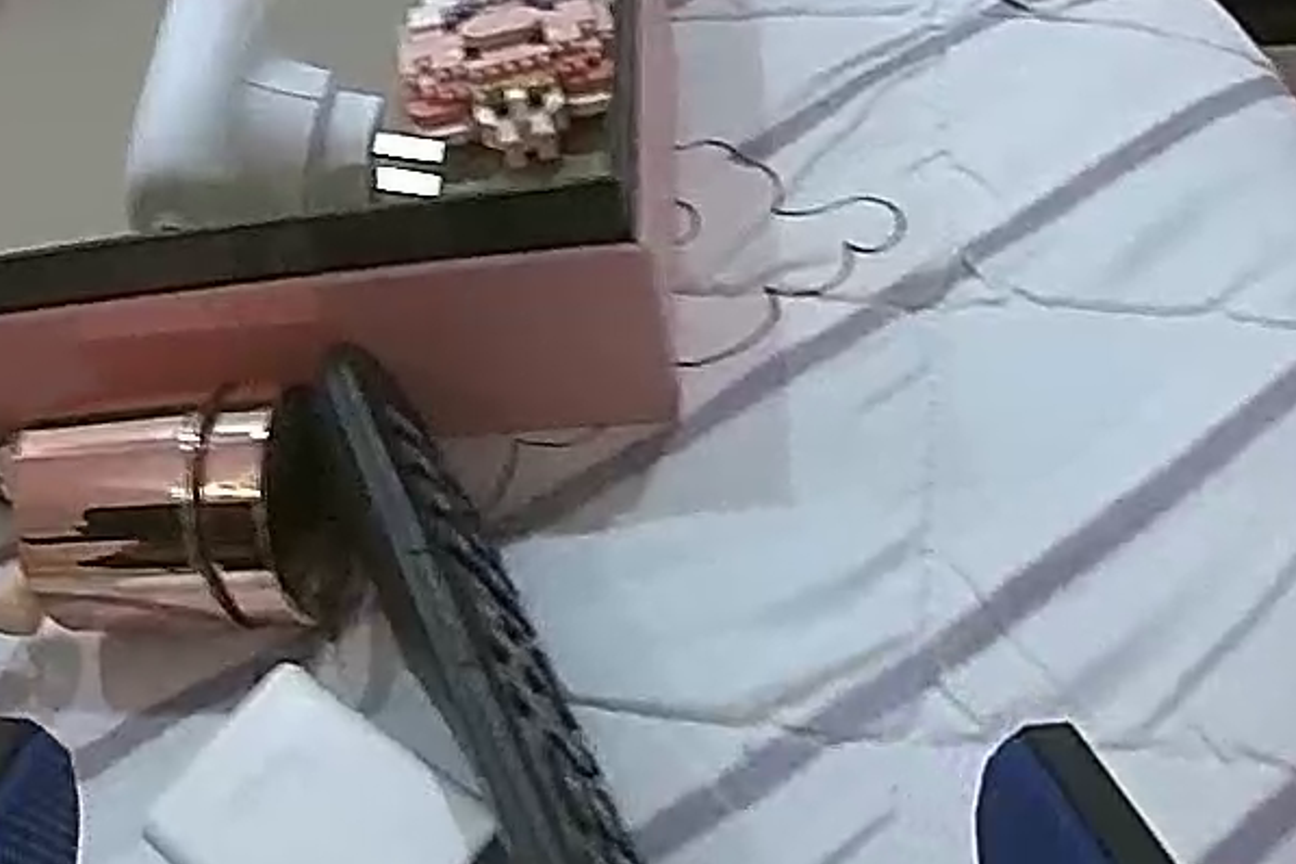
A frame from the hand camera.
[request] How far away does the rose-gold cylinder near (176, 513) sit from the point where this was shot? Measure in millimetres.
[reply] 221mm
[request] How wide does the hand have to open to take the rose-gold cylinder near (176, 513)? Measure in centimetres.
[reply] 3.7cm
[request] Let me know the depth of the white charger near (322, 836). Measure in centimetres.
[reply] 19.2cm
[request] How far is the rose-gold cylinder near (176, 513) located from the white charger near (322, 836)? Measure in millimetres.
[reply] 61mm
